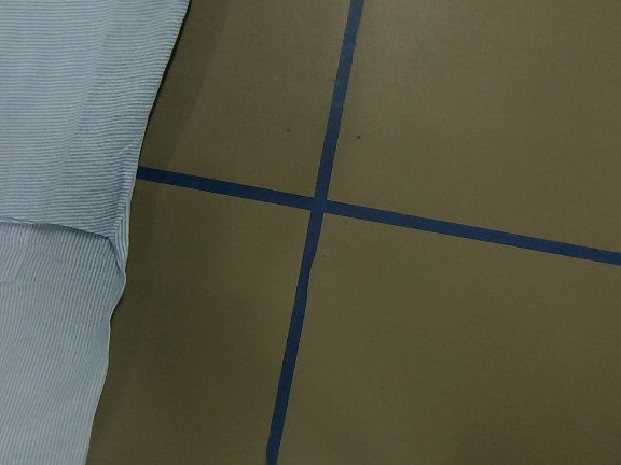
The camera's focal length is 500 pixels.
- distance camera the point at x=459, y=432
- I'd say 38.9 cm.
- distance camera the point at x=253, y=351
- I'd say 37.8 cm.
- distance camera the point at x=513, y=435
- I'd say 39.2 cm.
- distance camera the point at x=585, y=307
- I'd say 39.7 cm.
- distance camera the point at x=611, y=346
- I'd say 39.9 cm.
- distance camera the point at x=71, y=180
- I'd say 35.9 cm.
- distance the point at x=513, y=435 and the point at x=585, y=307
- ~11.6 cm
